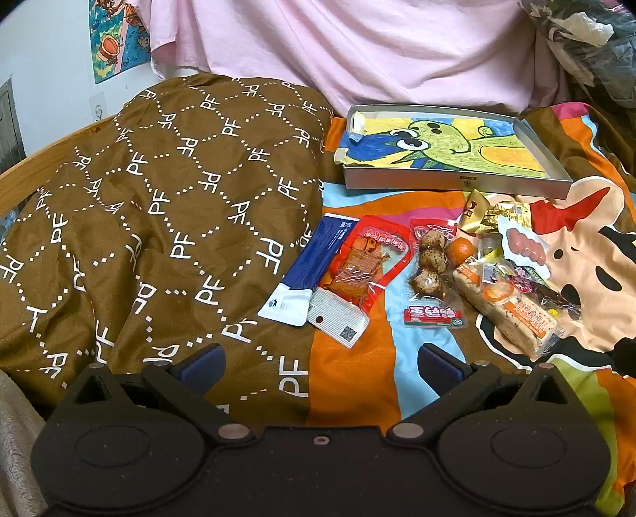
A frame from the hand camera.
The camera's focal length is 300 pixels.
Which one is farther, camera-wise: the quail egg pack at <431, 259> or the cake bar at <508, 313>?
the quail egg pack
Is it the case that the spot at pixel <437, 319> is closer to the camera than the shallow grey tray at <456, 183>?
yes
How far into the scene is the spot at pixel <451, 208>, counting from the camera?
35.9 cm
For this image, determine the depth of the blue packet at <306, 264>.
30.8 cm
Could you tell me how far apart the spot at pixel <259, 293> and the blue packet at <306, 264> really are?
6.0 cm
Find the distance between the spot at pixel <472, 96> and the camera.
48.1 cm
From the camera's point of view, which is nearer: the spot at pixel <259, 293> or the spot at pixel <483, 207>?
the spot at pixel <259, 293>
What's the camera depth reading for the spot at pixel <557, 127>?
36.3 cm
